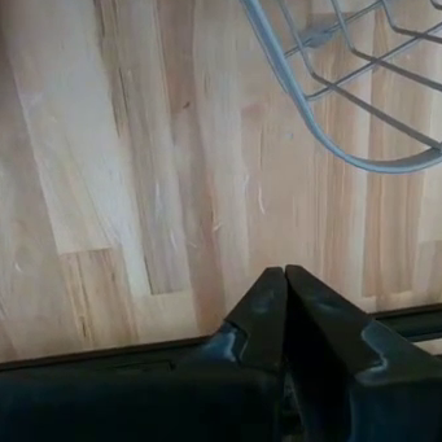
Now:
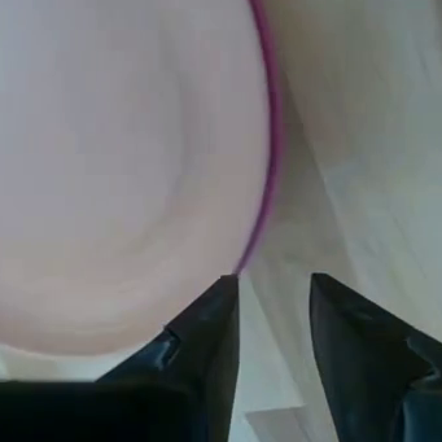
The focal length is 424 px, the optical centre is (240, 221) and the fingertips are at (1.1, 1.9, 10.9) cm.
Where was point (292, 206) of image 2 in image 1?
out of view
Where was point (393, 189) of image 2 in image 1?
[65, 117]
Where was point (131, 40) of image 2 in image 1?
out of view
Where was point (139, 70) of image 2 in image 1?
out of view
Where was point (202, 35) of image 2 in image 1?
out of view
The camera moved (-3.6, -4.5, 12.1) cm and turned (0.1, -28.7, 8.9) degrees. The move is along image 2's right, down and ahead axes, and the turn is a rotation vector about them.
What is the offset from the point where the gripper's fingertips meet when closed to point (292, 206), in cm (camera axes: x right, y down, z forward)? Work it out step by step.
In image 1: out of view, so can't triangulate
Depth by eye ~ 16.8 cm
Right of the camera = (x - centre x) * depth / focal length = (292 - 240) * 16.8 / 424 = 2.1 cm
Down from the camera = (y - centre y) * depth / focal length = (206 - 221) * 16.8 / 424 = -0.6 cm
Offset = (right, down, depth) - fingertips = (2.1, -0.6, 16.8) - (1.1, 1.9, 10.9) = (1.0, -2.5, 5.9) cm
Between the fingers? no
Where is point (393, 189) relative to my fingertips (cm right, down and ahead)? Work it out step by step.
In image 1: (65, 117)
Lens distortion: small
With the camera's turn undone = (65, 117) rotated by (-0.1, 28.7, -8.9) degrees = (273, 136)
Shift in x = 273 - 393 = -120 px
Pixels from centre = 273 - 240 = 33 px
Depth = (focal length * move right - pixels from centre * move ahead) / shift = (424 * (-3.6) - 33 * 12.1) / (-120) = (-1526.4 - 399.3) / (-120) = -1925.7 / (-120) = 16.0 cm
Right of the camera = (x - centre x) * depth / focal length = (393 - 240) * 16.0 / 424 = 5.8 cm
Down from the camera = (y - centre y) * depth / focal length = (189 - 221) * 16.0 / 424 = -1.2 cm
Offset = (right, down, depth) - fingertips = (5.8, -1.2, 16.0) - (1.1, 1.9, 10.9) = (4.7, -3.1, 5.1) cm
Between the fingers? no
